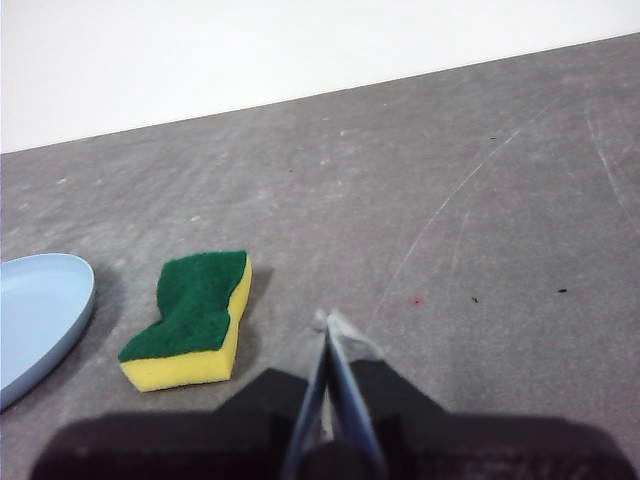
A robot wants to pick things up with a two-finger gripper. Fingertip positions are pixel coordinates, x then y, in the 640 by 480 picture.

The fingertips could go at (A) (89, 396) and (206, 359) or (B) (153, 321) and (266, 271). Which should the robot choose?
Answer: B

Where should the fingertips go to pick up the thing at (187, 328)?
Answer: [[146, 322], [260, 303]]

